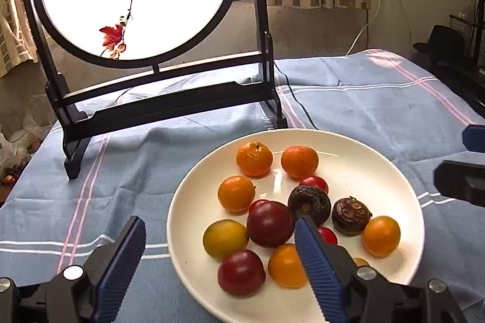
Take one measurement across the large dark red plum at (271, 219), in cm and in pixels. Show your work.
Actual size: about 4.0 cm
Edge pixels: (264, 247), (276, 201)
Size in the image = sqrt((276 - 264)^2 + (247 - 201)^2) = 48 px
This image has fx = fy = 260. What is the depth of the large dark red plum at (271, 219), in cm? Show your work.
Depth = focal length * actual size / size in the image = 260 * 4.0 / 48 = 21.7 cm
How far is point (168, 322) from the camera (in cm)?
19.2
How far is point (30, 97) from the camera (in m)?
1.011
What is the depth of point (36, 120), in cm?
103.9
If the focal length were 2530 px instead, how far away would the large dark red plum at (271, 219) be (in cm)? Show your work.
Depth = focal length * actual size / size in the image = 2530 * 4.0 / 48 = 210.8 cm
